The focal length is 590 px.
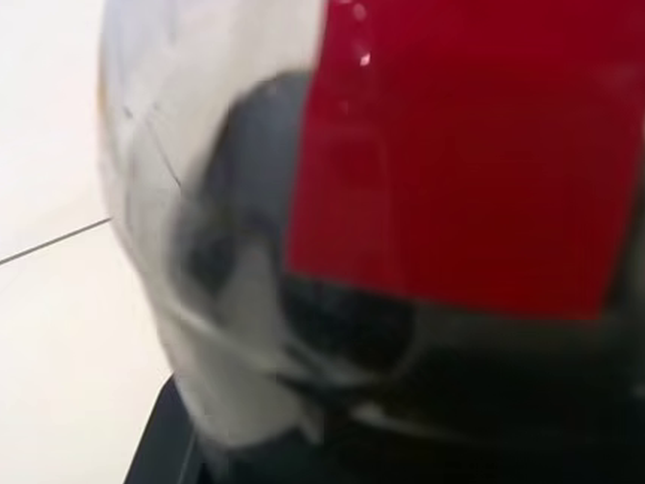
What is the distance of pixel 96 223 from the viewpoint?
0.258 meters

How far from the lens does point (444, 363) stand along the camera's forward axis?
9.9 centimetres

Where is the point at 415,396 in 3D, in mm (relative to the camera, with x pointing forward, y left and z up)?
(95, -15, -25)

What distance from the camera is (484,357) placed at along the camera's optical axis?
9.9cm

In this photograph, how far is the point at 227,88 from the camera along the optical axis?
16.4 cm

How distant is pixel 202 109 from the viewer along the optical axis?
0.164 m

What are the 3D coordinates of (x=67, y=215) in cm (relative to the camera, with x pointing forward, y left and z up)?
(26.6, 11.0, 1.2)

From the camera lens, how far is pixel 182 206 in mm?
140

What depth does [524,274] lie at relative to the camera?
0.354 ft

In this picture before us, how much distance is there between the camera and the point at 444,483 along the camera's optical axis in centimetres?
5.6

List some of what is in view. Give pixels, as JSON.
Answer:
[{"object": "red label", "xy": [499, 64]}, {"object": "dark drink", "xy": [493, 438]}]
